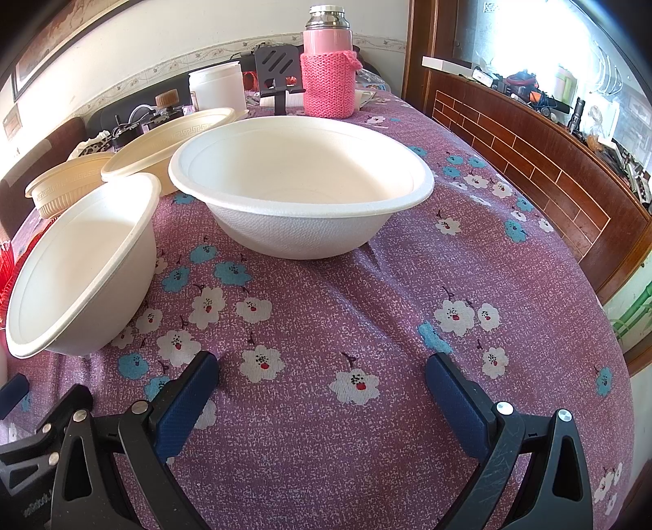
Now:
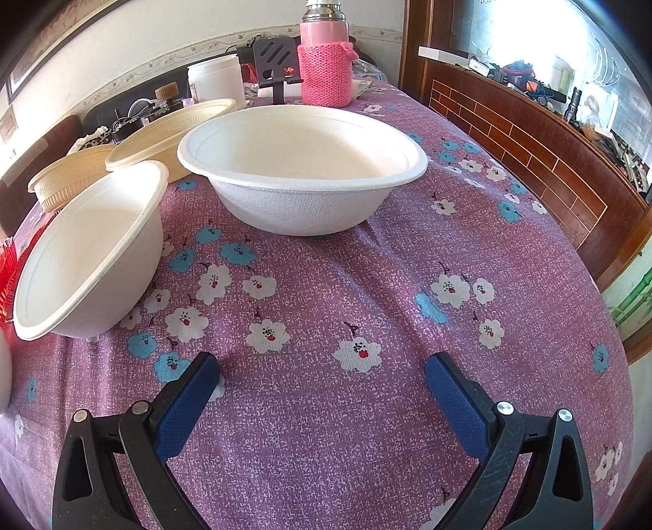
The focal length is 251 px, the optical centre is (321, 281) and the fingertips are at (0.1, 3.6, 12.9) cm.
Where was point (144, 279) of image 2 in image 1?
[137, 298]
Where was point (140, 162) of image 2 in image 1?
[135, 173]
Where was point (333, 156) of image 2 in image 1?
[333, 172]
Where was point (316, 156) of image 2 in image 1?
[316, 171]
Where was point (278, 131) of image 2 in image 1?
[277, 144]
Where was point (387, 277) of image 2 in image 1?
[388, 304]
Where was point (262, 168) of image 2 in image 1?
[257, 185]
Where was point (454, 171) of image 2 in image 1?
[460, 187]
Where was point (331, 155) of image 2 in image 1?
[331, 171]
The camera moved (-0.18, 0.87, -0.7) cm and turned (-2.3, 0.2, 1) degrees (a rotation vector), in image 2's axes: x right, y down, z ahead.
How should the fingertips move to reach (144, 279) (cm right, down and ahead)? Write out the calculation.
Same point in image 1: (137, 298)
Lens distortion: too large to triangulate
Depth by eye ~ 12.2 cm
Right of the camera ~ -10.5 cm
Down from the camera ~ -0.1 cm
Offset = (right, down, depth) - fingertips = (-10.5, -0.1, 12.2) - (0.1, 3.6, 12.9) = (-10.6, -3.7, -0.7) cm
Between the fingers? no
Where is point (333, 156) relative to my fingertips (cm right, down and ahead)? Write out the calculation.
Same point in image 1: (333, 172)
Lens distortion: small
Without the rotation = (333, 172) rotated by (2.3, -0.2, -1) degrees = (330, 160)
Disparity in y = 160 - 156 = 4 px, too small to triangulate
Depth by eye ~ 18.6 cm
Right of the camera ~ 0.9 cm
Down from the camera ~ -10.2 cm
Offset = (right, down, depth) - fingertips = (0.9, -10.2, 18.6) - (0.1, 3.6, 12.9) = (0.8, -13.8, 5.7) cm
Between the fingers? no
